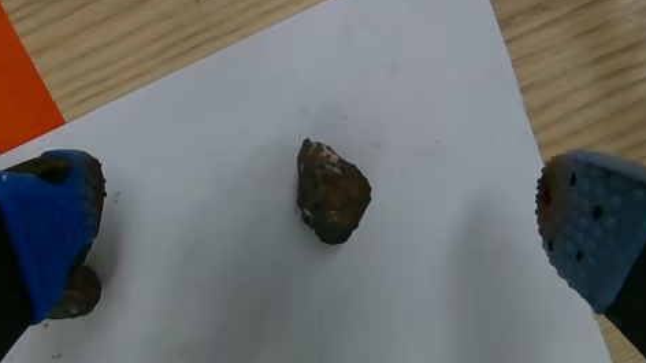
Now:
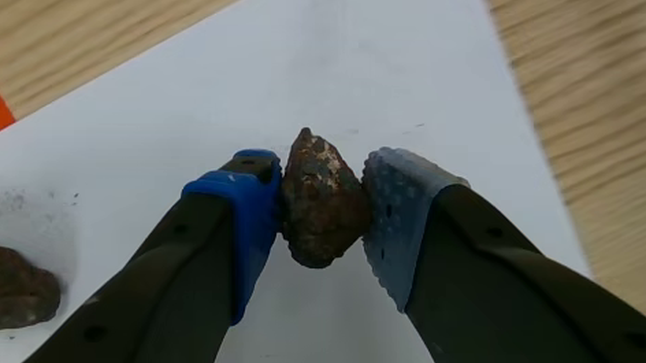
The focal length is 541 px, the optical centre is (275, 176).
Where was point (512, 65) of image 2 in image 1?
[521, 91]
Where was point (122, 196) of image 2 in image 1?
[160, 197]
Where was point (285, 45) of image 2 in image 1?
[319, 64]
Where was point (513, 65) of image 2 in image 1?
[522, 91]
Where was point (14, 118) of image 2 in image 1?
[63, 120]
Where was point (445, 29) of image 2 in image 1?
[463, 56]
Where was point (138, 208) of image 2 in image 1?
[175, 209]
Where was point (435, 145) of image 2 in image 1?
[449, 161]
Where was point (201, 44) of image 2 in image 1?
[243, 60]
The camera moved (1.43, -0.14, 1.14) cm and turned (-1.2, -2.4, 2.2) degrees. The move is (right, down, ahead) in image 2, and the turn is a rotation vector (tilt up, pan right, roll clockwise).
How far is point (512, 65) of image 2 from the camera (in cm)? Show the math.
In image 1: (521, 91)
Lens distortion: small
Without the rotation = (521, 91) rotated by (1.2, 2.4, -2.2) degrees = (546, 67)
Parallax in x = 546 − 512 = 34 px
Pixels from centre = 546 − 275 = 271 px
Depth = (focal length × move right − pixels from centre × move ahead) / parallax = (541 × 1.43 − 271 × 1.14) / 34 = (773.63 − 308.94) / 34 = 464.69 / 34 = 13.7 cm
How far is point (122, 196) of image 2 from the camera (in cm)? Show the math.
In image 1: (160, 197)
Lens distortion: small
Without the rotation = (160, 197) rotated by (1.2, 2.4, -2.2) degrees = (184, 189)
Parallax in x = 184 − 122 = 62 px
Pixels from centre = 184 − 275 = -91 px
Depth = (focal length × move right − pixels from centre × move ahead) / parallax = (541 × 1.43 − (-91) × 1.14) / 62 = (773.63 − (-103.74)) / 62 = 877.37 / 62 = 14.2 cm
